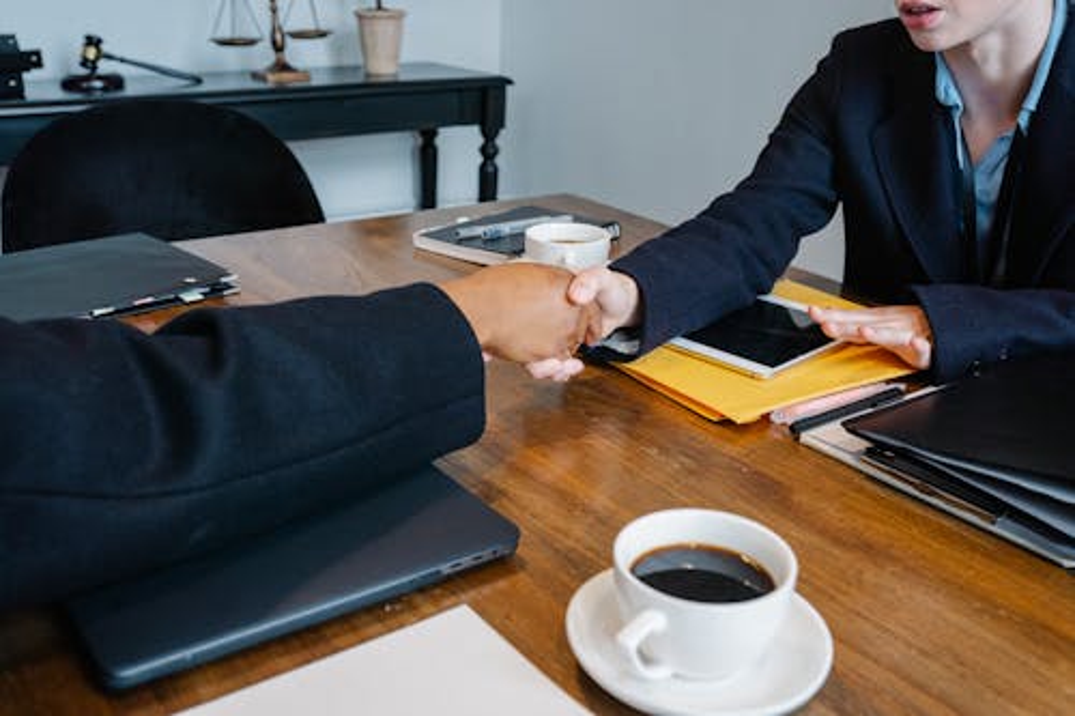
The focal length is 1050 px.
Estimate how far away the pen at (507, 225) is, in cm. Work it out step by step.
Edges: (456, 236), (573, 218)
Physical span across the view ≈ 15.9 cm
Apparent span = √((573 - 456)² + (236 - 218)²) = 118 px
Depth = focal length · physical span / apparent span = 1050 · 15.9 / 118 = 141.5 cm
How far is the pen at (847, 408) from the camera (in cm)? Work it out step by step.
Edges: (789, 431), (905, 388)
Physical span across the view ≈ 10.8 cm
Apparent span = √((905 - 789)² + (431 - 388)²) = 124 px
Depth = focal length · physical span / apparent span = 1050 · 10.8 / 124 = 91.5 cm
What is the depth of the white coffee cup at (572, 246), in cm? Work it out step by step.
Edges: (523, 240), (610, 250)
Physical span across the view ≈ 10.0 cm
Apparent span = √((610 - 523)² + (250 - 240)²) = 88 px
Depth = focal length · physical span / apparent span = 1050 · 10.0 / 88 = 119.3 cm
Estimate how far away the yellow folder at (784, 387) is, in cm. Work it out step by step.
Edges: (624, 373), (855, 304)
Physical span across the view ≈ 22.3 cm
Apparent span = √((855 - 624)² + (373 - 304)²) = 241 px
Depth = focal length · physical span / apparent span = 1050 · 22.3 / 241 = 97.2 cm
